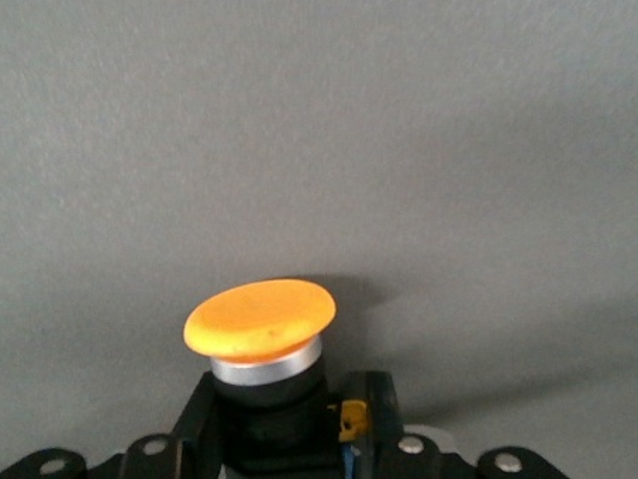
What's the distance to the surface at (476, 147) from the camera position?
14.9 cm
28 cm — is the surface at (435, 33) closer than that to the camera? Yes or no?
Yes
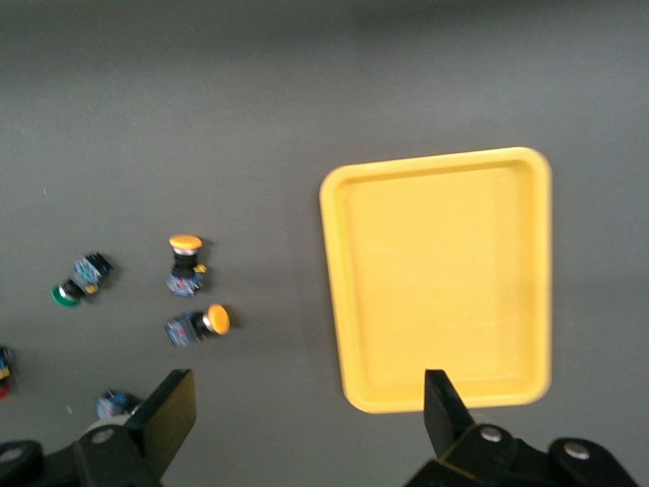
What's the distance to the surface at (428, 85) from the camera position?
46.6 cm
100 cm — is the surface at (214, 57) closer than that to the camera? Yes or no?
Yes
